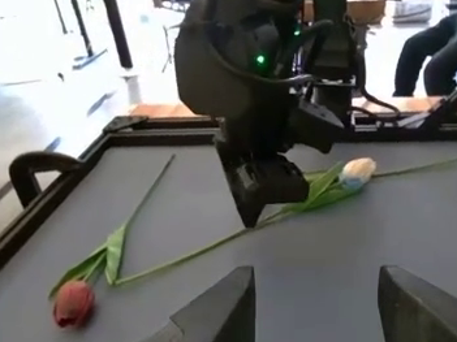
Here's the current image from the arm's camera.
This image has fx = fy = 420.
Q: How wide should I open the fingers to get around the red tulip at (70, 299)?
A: Around 3.4 cm.
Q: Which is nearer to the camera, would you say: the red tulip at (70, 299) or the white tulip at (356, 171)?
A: The red tulip.
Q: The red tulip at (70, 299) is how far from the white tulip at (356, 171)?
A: Around 34.7 cm.
